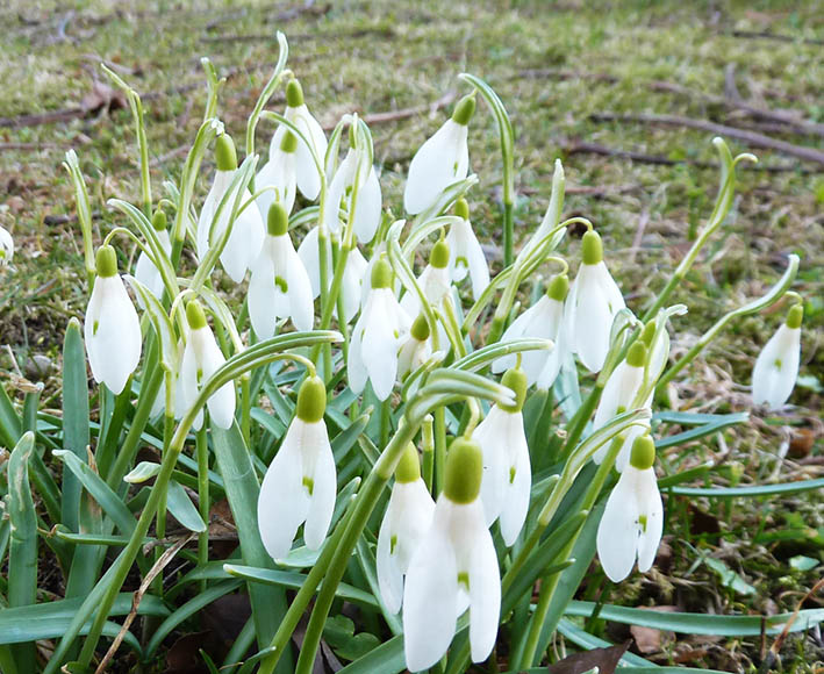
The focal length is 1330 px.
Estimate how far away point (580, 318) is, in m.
0.22
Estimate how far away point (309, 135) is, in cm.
23.7
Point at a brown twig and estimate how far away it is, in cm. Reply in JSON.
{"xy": [140, 597], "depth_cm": 20.4}
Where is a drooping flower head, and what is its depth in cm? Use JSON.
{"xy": [452, 568], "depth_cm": 15.8}
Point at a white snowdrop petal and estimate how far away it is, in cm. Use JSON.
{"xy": [320, 485], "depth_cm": 17.8}
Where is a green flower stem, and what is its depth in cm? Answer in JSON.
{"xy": [563, 556], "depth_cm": 21.3}
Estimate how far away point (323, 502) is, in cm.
18.0
